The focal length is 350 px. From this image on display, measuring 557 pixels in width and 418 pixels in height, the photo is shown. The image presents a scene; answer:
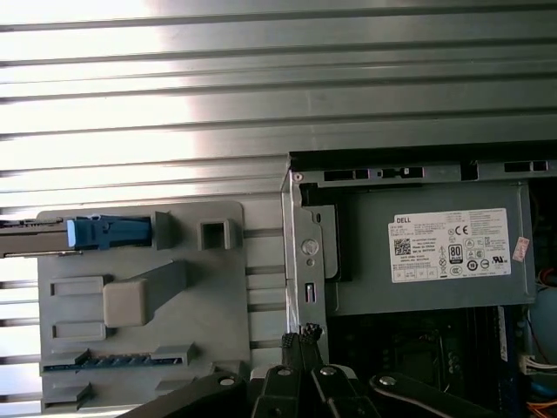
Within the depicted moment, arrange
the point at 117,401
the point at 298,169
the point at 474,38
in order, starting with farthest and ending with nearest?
the point at 474,38, the point at 117,401, the point at 298,169

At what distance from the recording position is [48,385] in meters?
0.354

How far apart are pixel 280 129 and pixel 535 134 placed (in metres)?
0.283

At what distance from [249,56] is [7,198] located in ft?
0.995

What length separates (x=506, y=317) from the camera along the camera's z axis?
33.1cm

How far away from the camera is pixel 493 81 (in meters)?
0.379

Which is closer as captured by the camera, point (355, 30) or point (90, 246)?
point (90, 246)

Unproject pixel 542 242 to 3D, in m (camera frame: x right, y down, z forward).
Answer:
(0.254, 0.029, 0.327)

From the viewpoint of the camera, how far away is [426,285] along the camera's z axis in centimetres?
21.5

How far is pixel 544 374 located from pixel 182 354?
35.0 centimetres

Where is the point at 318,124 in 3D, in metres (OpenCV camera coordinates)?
(0.043, -0.097, 0.375)

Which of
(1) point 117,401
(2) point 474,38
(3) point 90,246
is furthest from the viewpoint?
(2) point 474,38

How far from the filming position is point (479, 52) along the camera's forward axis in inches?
14.95

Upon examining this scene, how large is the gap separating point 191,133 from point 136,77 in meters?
0.086

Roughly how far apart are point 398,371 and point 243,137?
0.292 metres

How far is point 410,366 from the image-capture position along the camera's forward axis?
0.348m

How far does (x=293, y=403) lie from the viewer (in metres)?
0.091

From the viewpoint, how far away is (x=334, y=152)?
0.203m

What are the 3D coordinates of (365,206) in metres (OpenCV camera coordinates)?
(0.055, -0.004, 0.215)

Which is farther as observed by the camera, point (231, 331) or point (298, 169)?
point (231, 331)

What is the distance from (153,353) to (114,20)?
1.169 feet

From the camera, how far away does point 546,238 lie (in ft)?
1.062
